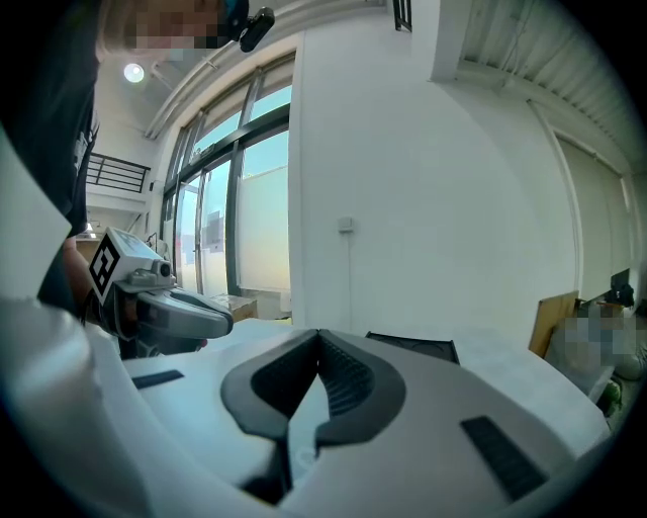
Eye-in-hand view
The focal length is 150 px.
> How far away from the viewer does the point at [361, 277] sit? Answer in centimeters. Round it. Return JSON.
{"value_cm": 80}
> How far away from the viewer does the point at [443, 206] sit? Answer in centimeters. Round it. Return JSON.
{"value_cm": 65}
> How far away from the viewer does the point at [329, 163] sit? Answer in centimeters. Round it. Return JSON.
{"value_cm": 85}
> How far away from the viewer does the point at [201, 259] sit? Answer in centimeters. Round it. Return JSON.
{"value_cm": 175}
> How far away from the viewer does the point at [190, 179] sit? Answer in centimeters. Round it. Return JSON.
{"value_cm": 196}
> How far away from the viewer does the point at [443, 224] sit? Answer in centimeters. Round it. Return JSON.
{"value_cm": 65}
